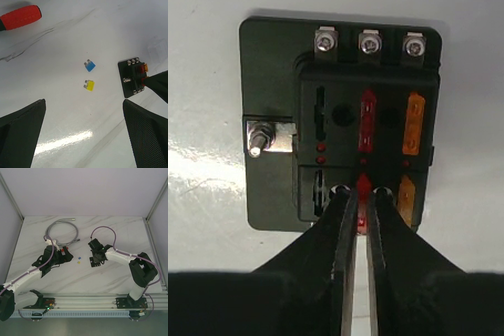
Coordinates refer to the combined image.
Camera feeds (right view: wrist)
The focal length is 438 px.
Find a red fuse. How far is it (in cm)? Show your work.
Position in the image: (366, 121)
Edges: (365, 153), (369, 89)
Size in the image = √((369 − 365)² + (153 − 89)²) = 64 px
Actual size ≈ 2.2 cm
Depth = focal length × actual size / size in the image = 438 × 2.2 / 64 = 15.1 cm
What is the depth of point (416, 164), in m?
0.152
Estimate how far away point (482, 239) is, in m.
0.189
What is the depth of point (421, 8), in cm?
15.0
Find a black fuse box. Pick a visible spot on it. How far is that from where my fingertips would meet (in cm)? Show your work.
Where the fingertips would meet: at (352, 199), depth ≈ 14.9 cm
Black fuse box: at (272, 178), depth ≈ 17.0 cm
Ahead = object depth − fingertip depth = 17.0 − 14.9 = 2.1 cm
Right of the fingertips ≈ -3.2 cm
Down from the fingertips ≈ -0.5 cm
Total distance = √(ahead² + right² + down²) = √(2.1² + (-3.2)² + (-0.5)²) = 3.9 cm
